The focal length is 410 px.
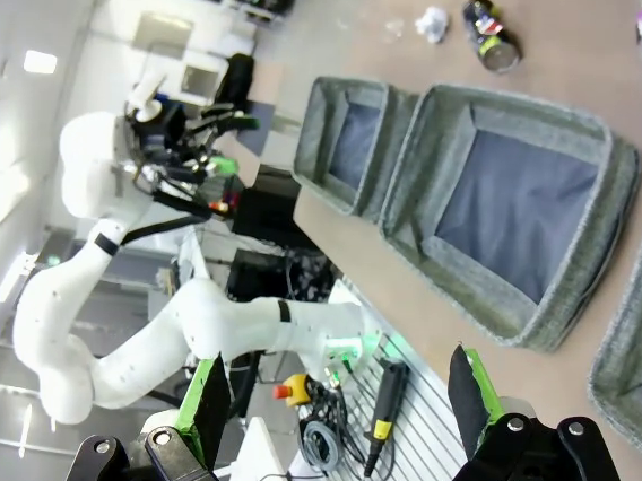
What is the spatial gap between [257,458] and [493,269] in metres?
0.894

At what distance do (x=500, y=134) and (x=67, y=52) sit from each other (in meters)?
5.249

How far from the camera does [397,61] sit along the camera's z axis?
28.23 inches

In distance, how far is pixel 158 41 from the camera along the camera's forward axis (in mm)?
4900

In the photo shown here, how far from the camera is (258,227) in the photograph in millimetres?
1986

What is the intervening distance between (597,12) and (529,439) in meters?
0.484

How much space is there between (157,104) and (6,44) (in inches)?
126.57

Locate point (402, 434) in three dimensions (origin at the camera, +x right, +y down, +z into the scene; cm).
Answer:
(16.2, 37.4, 73.7)

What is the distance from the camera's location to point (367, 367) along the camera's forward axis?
85.9cm

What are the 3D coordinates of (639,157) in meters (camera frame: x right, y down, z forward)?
(0.301, -0.081, 0.304)

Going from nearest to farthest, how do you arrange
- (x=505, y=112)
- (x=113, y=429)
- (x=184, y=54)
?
(x=505, y=112)
(x=113, y=429)
(x=184, y=54)

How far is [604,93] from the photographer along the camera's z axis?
34.6 centimetres

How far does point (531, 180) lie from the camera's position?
425 mm

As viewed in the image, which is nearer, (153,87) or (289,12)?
(153,87)

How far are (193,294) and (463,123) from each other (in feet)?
1.862

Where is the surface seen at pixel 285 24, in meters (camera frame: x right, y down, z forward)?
(-0.414, -2.649, 4.600)

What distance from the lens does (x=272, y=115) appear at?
5.758 ft

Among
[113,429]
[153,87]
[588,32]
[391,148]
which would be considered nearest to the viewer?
[588,32]

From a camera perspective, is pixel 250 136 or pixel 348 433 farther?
pixel 250 136

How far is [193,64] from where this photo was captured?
5206 millimetres

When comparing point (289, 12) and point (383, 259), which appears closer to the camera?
point (383, 259)

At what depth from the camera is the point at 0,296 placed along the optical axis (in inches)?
125.84

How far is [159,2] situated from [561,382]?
5.980 meters
